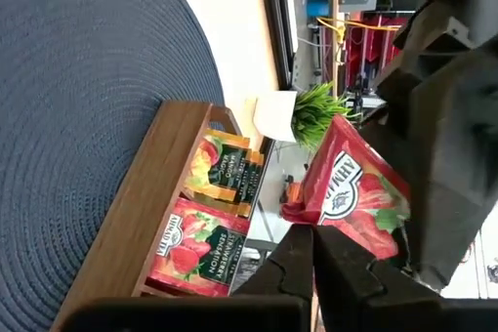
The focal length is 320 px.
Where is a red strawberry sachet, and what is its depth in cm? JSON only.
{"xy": [202, 242], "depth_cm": 24.4}
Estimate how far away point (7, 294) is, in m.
0.18
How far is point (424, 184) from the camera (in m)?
0.11
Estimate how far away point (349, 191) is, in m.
0.12
